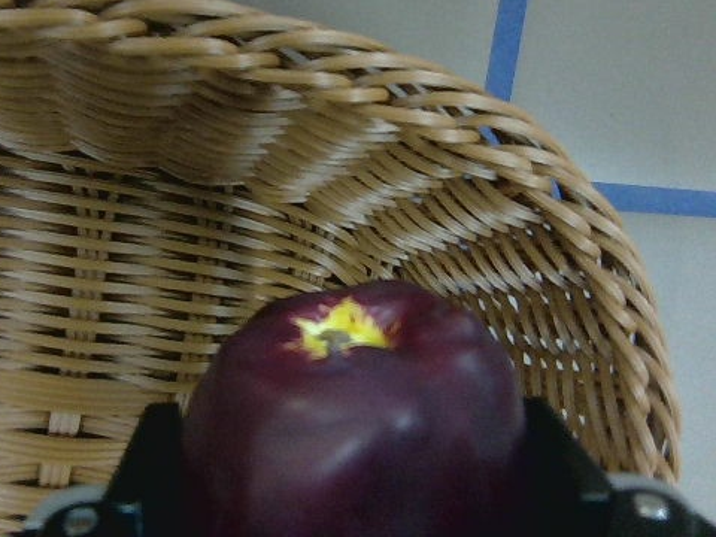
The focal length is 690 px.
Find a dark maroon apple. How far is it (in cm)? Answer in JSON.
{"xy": [358, 410], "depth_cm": 12.0}
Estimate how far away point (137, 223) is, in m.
0.200
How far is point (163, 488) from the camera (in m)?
0.126
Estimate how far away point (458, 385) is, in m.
0.127
